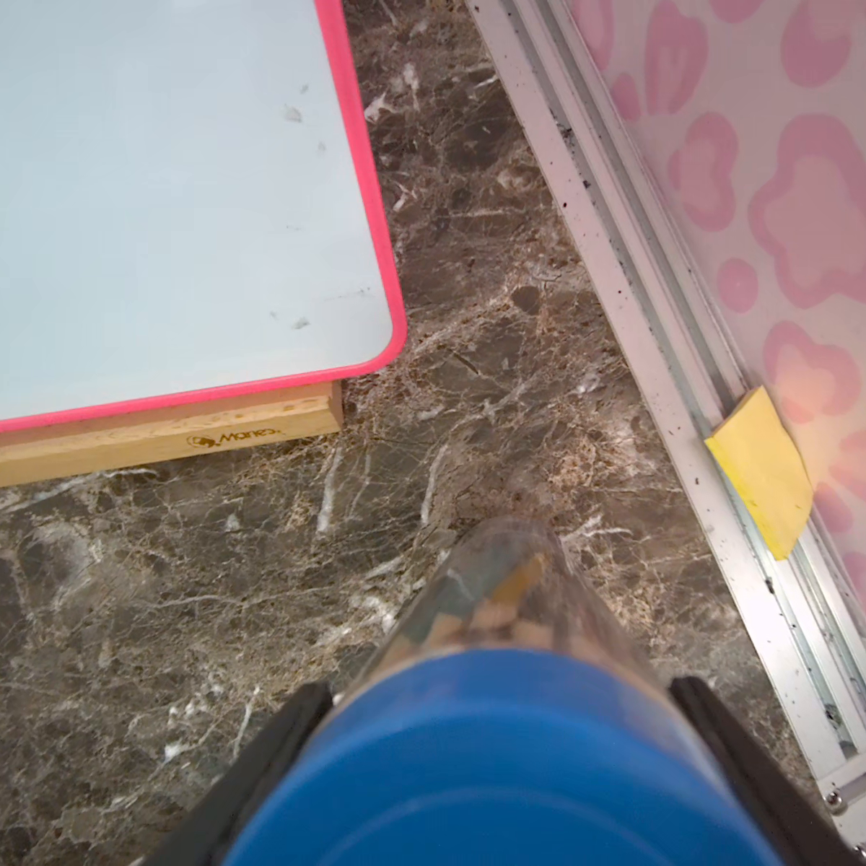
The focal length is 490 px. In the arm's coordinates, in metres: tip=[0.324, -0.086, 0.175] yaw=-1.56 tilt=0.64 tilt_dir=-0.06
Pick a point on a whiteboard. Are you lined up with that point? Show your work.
Whiteboard: pixel (64, 186)
Where the gripper would land if lowered vertically: (473, 595)
Gap right in the picture ≈ -0.116 m
Gap up in the picture ≈ 0.116 m
Picture right, in the arm's axes = (cos(yaw), sin(yaw)) = (cos(-1.56), sin(-1.56)) = (0.011, -1.000)
Picture up, in the arm's axes = (-sin(yaw), cos(yaw)) = (1.000, 0.011)
Move = gap right * picture right + gap up * picture up = -0.116 * (0.011, -1.000) + 0.116 * (1.000, 0.011) = (0.115, 0.117) m
New position = tip + move = (0.324, -0.086) + (0.115, 0.117) = (0.439, 0.031) m
Length of the move = sqrt(0.115^2 + 0.117^2) = 0.164 m
Lined up (within 0.02 m)? 0.164 >= 0.02, so no
